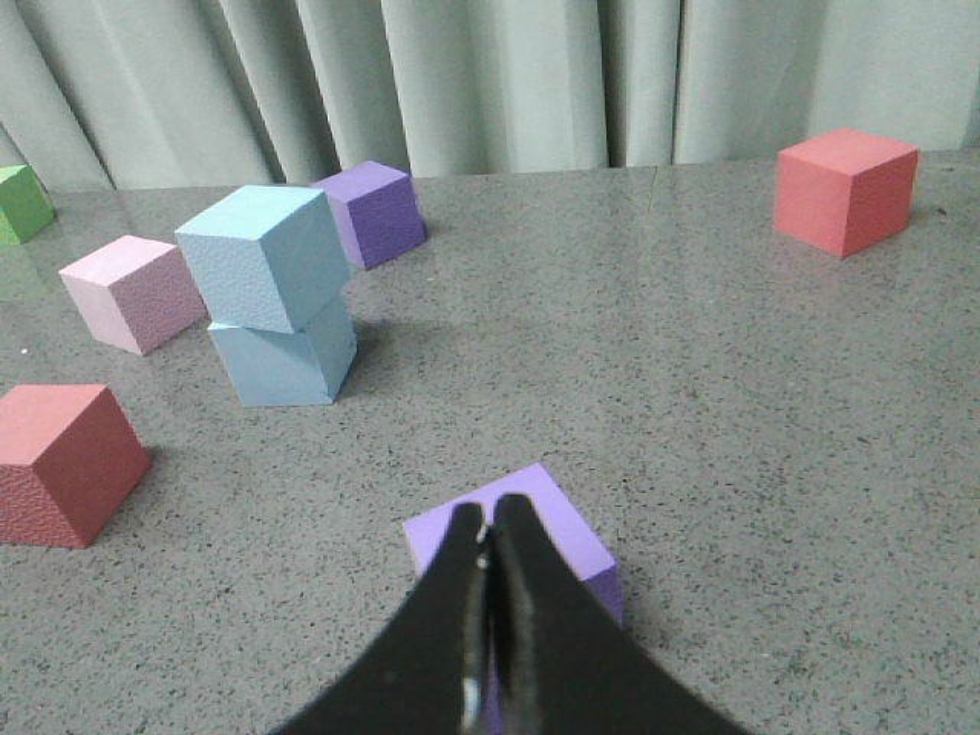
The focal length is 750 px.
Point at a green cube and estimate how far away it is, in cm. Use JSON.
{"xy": [25, 210], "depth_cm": 76.5}
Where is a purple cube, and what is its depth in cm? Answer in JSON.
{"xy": [372, 199], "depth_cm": 58.0}
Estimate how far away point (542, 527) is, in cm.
10.2
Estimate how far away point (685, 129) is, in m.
0.66
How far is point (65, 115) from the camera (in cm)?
81.2
